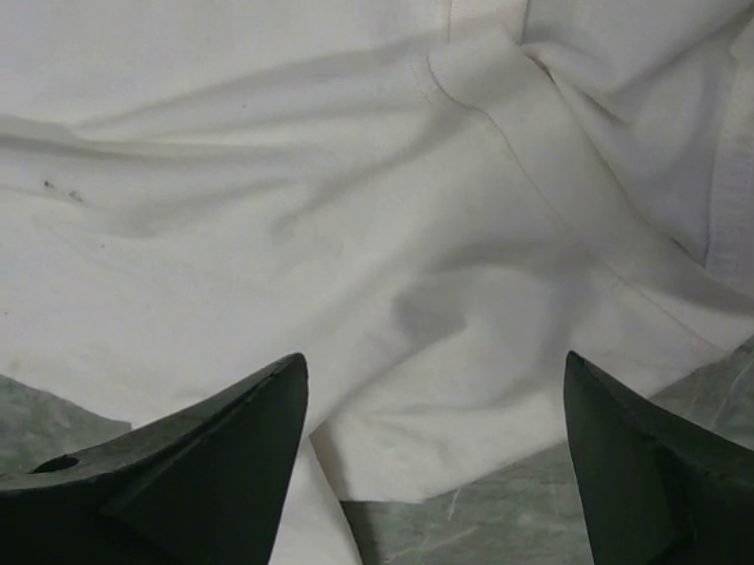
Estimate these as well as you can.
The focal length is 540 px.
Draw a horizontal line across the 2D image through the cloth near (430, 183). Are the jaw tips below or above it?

Below.

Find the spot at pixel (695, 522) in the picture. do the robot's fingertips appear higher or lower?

Higher.

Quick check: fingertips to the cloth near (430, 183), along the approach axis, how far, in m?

0.066 metres forward.

